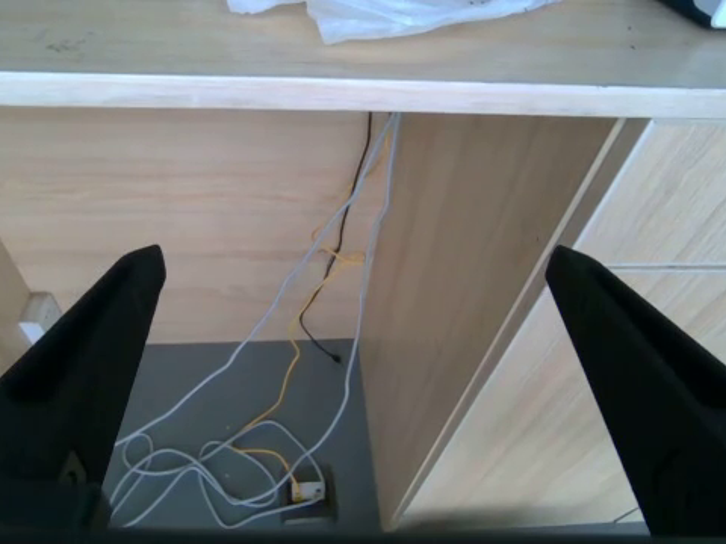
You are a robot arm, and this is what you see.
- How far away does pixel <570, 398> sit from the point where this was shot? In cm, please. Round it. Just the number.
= 56
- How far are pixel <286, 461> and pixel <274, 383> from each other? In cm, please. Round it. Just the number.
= 18
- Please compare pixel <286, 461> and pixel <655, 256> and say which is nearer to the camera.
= pixel <655, 256>
